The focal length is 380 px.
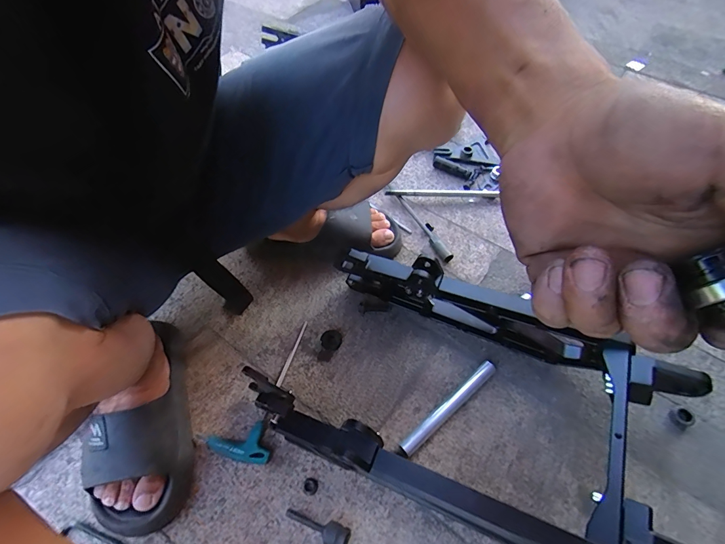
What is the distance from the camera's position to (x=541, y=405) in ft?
1.641

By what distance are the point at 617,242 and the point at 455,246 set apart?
1.580 feet

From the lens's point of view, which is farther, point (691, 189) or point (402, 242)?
point (402, 242)

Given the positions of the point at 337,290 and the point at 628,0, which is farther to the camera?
the point at 628,0

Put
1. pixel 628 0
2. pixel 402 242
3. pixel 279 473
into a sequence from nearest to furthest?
pixel 279 473, pixel 402 242, pixel 628 0

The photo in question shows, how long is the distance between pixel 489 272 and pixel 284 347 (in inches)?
13.60

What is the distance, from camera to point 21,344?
15.8cm

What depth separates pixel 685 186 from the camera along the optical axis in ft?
0.414

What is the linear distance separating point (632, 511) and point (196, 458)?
47.4 cm

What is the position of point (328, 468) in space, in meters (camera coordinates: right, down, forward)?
(-0.042, 0.243, 0.464)

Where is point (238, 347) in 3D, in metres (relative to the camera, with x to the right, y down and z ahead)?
(-0.181, 0.110, 0.550)

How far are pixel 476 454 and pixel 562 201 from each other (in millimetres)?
405

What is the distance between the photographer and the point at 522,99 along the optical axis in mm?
170

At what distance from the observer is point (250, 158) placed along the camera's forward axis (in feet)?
1.139

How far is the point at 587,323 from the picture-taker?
0.499 feet

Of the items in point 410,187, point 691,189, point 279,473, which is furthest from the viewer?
point 410,187

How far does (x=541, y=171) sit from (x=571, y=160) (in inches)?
0.49

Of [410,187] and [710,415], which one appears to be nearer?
[710,415]

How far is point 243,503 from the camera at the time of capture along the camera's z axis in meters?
0.445

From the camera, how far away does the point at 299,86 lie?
0.301 metres

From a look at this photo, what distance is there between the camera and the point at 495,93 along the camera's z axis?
0.594ft

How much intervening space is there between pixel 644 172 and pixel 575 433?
0.458m

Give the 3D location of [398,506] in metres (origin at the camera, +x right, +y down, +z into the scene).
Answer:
(0.042, 0.275, 0.440)
